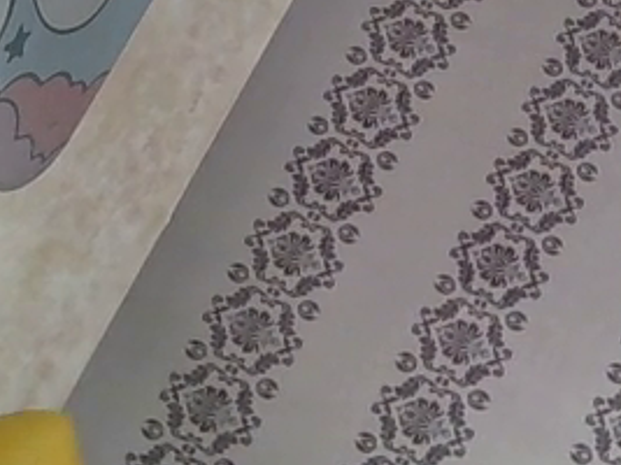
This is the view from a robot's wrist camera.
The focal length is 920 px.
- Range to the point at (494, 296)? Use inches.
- About 25.4 inches
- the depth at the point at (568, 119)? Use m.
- About 0.654 metres
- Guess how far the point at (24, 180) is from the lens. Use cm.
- About 16.2 centimetres
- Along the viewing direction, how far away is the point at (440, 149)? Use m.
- About 0.657 metres
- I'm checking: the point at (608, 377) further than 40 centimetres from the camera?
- Yes
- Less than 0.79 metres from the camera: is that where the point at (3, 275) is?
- Yes
